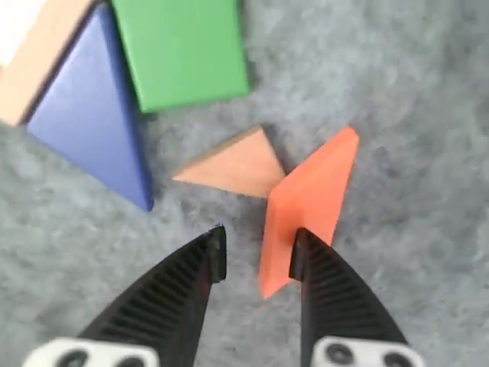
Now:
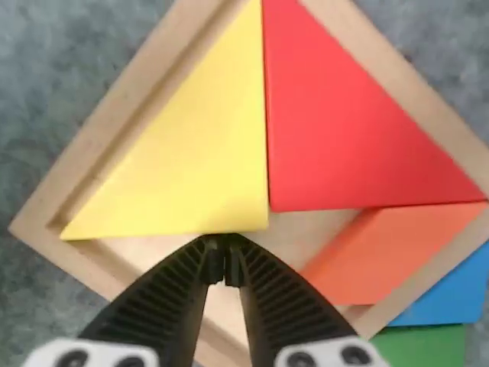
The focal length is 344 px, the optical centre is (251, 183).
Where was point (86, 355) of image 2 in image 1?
on the gripper
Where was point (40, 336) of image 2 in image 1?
out of view
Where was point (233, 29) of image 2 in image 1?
out of view
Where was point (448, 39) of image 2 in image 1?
out of view
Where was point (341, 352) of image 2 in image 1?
on the gripper
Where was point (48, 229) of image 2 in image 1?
out of view
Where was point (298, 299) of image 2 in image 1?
on the gripper
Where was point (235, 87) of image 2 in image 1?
out of view
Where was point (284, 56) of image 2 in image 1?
out of view
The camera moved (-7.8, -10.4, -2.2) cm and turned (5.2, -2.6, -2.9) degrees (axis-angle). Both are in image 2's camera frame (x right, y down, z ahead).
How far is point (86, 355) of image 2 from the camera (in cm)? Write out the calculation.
In image 1: it moves with the camera, so can't triangulate
Depth ~ 7.1 cm
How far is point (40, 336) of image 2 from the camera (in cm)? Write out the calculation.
In image 1: out of view, so can't triangulate
Depth ~ 13.2 cm
